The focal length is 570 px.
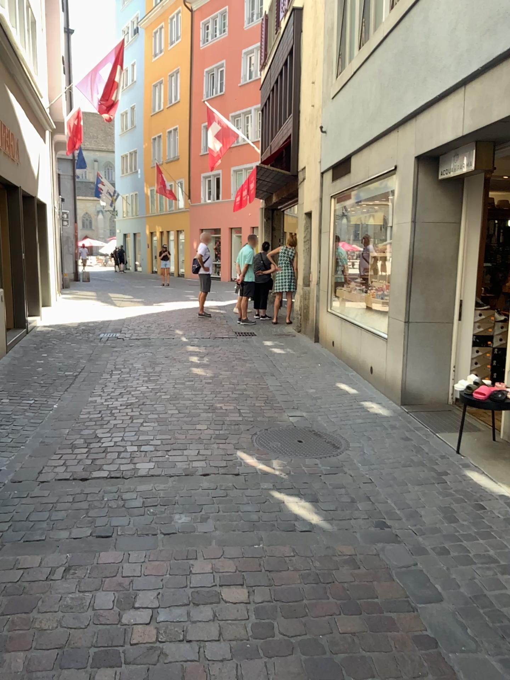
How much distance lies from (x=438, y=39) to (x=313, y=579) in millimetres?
3891

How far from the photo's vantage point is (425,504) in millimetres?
3244

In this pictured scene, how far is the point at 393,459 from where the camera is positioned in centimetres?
395

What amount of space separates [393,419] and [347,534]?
213 centimetres

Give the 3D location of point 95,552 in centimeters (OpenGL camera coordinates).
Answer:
(-74, -99, -263)

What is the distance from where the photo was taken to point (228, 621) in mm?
2152

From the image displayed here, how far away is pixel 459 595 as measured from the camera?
2400mm

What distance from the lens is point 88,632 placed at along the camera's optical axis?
6.83 feet

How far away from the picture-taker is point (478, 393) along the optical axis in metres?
4.02

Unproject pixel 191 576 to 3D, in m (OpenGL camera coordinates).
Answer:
(-0.28, -1.02, -2.45)

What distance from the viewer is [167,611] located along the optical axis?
2207 millimetres

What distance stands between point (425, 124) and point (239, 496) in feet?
10.9

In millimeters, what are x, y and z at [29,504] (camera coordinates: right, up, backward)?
(-1254, -921, -3148)

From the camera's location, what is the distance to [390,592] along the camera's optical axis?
7.86 feet

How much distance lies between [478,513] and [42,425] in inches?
128

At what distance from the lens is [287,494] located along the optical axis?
3.35 meters

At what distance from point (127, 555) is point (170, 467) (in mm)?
1092

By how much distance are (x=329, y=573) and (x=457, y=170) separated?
328 centimetres
